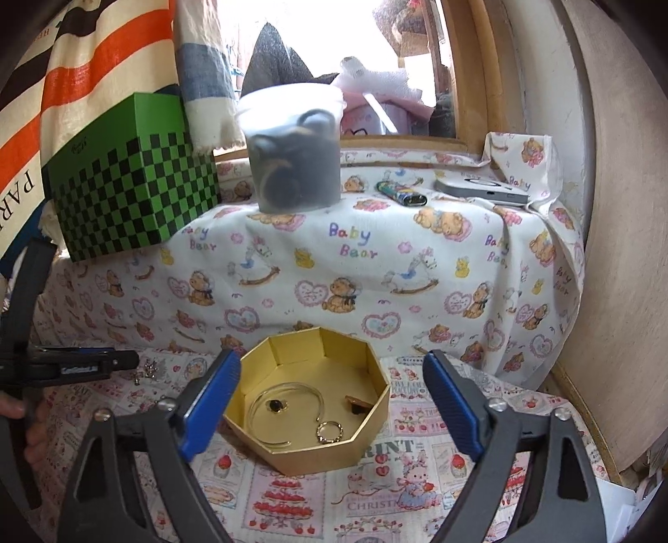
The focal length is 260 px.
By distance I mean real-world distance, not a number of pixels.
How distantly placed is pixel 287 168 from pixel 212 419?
176 mm

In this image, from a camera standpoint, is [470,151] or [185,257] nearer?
[185,257]

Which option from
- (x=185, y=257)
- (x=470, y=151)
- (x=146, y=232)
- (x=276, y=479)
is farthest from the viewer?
(x=470, y=151)

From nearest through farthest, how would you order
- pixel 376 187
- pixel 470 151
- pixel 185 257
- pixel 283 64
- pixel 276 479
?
pixel 276 479 → pixel 185 257 → pixel 376 187 → pixel 470 151 → pixel 283 64

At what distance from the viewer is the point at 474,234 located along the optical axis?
182mm

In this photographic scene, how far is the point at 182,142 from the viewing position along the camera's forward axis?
0.616 ft

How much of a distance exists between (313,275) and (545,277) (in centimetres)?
23.5

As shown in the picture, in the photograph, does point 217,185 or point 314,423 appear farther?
point 217,185

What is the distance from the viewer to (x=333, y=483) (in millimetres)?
134

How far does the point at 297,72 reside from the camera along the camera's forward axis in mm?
491

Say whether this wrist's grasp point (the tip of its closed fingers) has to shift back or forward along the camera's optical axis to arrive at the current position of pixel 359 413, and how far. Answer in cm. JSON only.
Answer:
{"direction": "forward", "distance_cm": 5.6}

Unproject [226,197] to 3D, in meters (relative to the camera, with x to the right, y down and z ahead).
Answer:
(-0.131, -0.104, 0.286)

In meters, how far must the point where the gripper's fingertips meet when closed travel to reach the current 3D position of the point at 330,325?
0.104

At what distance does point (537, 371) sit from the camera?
23.3cm

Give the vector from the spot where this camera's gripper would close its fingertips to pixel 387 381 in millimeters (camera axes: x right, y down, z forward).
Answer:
(38, 34, 39)

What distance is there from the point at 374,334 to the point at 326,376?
6.0 centimetres

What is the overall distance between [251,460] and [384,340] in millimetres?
163

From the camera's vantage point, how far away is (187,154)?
0.653 ft

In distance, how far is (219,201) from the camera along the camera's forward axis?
0.281 metres

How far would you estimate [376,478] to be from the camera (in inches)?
5.21

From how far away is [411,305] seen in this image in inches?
8.59

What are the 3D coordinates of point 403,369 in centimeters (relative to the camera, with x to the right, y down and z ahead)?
(6.9, 8.4, 22.9)

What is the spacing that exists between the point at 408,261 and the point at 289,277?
9.8 centimetres

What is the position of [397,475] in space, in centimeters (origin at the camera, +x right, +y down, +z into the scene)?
(4.4, 13.0, 13.1)

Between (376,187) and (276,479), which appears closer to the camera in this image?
(276,479)

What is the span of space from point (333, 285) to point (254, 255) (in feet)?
0.233

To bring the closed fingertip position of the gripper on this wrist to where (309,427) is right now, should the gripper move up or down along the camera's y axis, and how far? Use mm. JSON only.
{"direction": "down", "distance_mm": 78}
